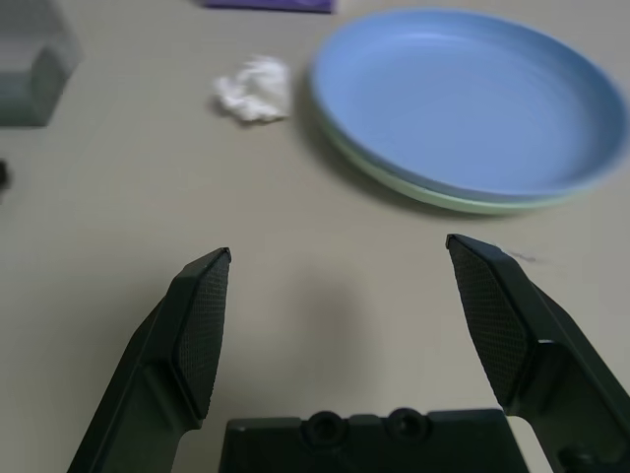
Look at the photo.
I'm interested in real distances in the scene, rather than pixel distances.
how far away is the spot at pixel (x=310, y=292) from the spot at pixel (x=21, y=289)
distance from the spot at pixel (x=21, y=289) to the spot at pixel (x=310, y=292) is roughly 14.2 cm
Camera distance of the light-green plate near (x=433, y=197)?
The photo places the light-green plate near (x=433, y=197) at a depth of 21.4 cm.
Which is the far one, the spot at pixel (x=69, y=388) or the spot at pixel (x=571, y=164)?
Of the spot at pixel (x=69, y=388) and the spot at pixel (x=571, y=164), the one sitting further away is the spot at pixel (x=571, y=164).
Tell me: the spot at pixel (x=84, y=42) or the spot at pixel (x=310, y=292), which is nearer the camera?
Of the spot at pixel (x=84, y=42) and the spot at pixel (x=310, y=292), the camera is closer to the spot at pixel (x=310, y=292).
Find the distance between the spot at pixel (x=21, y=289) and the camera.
From the lens, the spot at pixel (x=21, y=289) is about 18.6 cm away.
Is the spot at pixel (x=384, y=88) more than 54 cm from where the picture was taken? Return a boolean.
false
